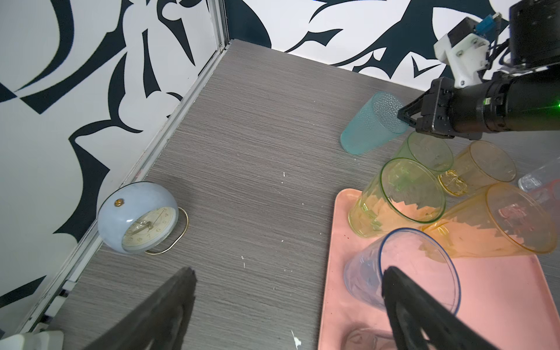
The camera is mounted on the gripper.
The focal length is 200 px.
Find the depth of the pale blue alarm clock at (x=138, y=218). I need it in centimetres. Digits only.
24.4
Of the surface at (x=190, y=45) and the surface at (x=285, y=184), is the latter farther from the camera? Return a boolean.
false
Need the camera-distance difference: the surface at (x=214, y=85) minus the surface at (x=197, y=199). I need it in centimetres. Digits only.
14.4
What's the 3D distance the surface at (x=214, y=85) to the pale blue alarm clock at (x=138, y=218), in centimetres? Digits only.
36.1
Would you say the surface at (x=258, y=231) lies more than 80 centimetres from where the camera is? Return a boolean.
false
How far into the scene is the surface at (x=497, y=264), counting from the camera, in centimetres? Digits only.
35.6
